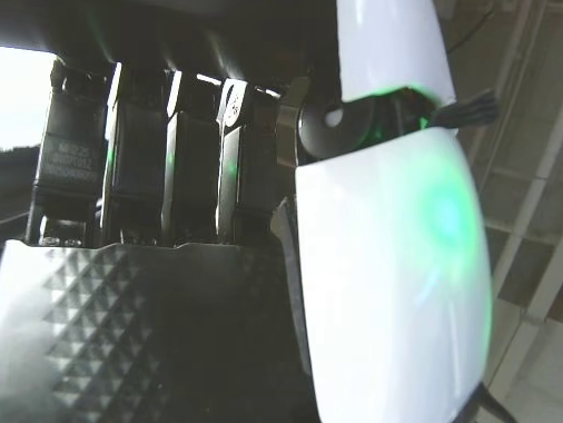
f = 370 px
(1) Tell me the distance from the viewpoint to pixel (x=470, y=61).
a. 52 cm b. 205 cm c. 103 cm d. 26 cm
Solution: b.
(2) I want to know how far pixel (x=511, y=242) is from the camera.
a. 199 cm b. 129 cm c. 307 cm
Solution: a.
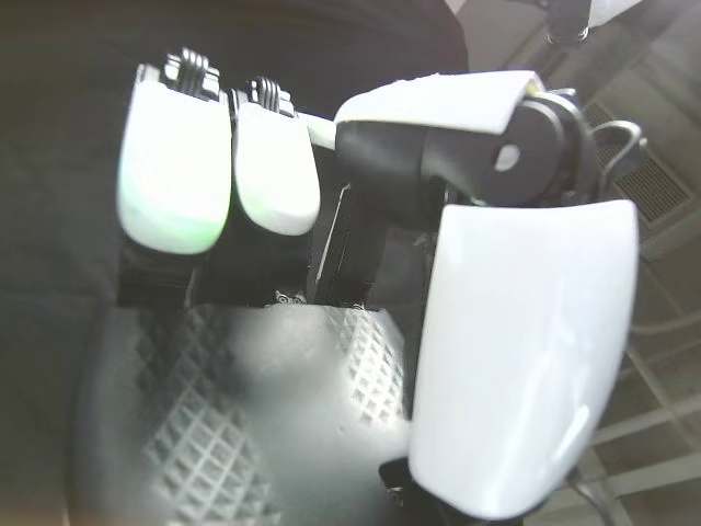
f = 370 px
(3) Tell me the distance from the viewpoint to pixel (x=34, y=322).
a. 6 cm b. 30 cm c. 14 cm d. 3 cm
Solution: b.
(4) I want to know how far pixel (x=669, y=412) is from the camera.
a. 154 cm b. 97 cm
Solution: a.
